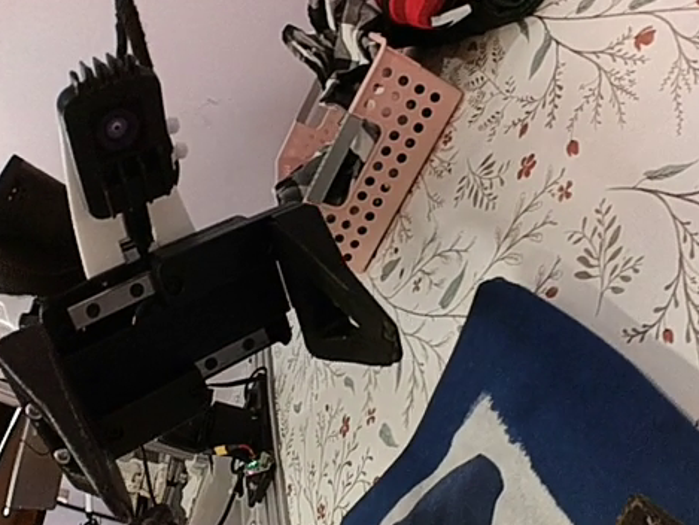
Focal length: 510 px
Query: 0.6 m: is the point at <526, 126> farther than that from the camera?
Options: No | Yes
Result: No
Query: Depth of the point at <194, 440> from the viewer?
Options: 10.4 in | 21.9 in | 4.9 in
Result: 21.9 in
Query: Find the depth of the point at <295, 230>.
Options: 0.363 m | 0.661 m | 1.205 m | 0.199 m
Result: 0.199 m
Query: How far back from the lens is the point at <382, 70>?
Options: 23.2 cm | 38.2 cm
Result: 38.2 cm
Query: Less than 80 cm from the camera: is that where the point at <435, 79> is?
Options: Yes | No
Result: Yes
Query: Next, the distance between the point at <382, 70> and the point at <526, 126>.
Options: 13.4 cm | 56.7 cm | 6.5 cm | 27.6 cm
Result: 13.4 cm
